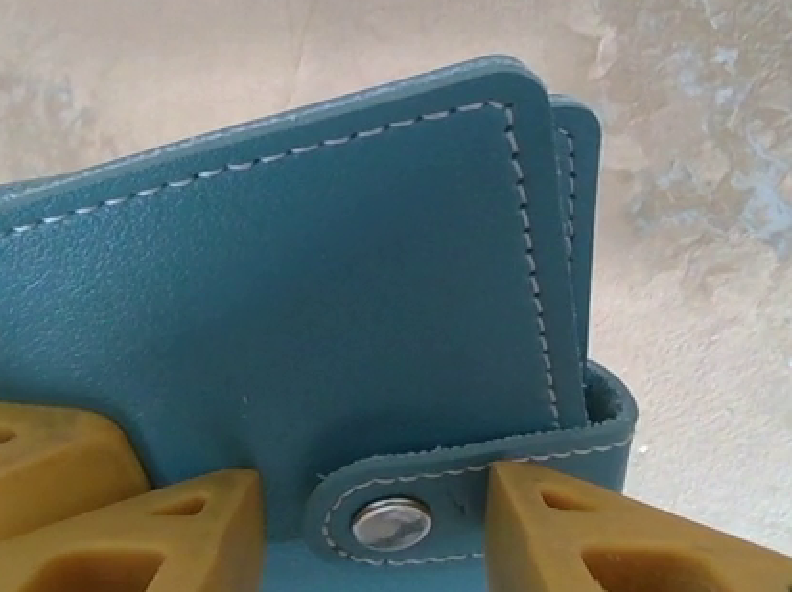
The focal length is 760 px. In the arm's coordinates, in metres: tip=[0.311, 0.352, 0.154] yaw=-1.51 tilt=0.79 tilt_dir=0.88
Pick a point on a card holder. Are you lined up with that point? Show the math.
Card holder: at (261, 292)
Going straight down, the gripper lands at: (375, 499)
Error right in the picture ≈ 0.004 m
Error up in the picture ≈ 0.027 m
Picture right, in the arm's axes = (cos(yaw), sin(yaw)) = (cos(-1.51), sin(-1.51)) = (0.061, -0.998)
Picture up, in the arm's axes = (-sin(yaw), cos(yaw)) = (0.998, 0.061)
Move = error right × picture right + error up × picture up = 0.004 × (0.061, -0.998) + 0.027 × (0.998, 0.061) = (0.027, -0.002) m
Goal = tip + move = (0.311, 0.352) + (0.027, -0.002) = (0.338, 0.350) m
Length of the move = √(0.027² + (-0.002)²) = 0.027 m
Lined up (within 0.02 m)? 0.027 ≥ 0.02, so no
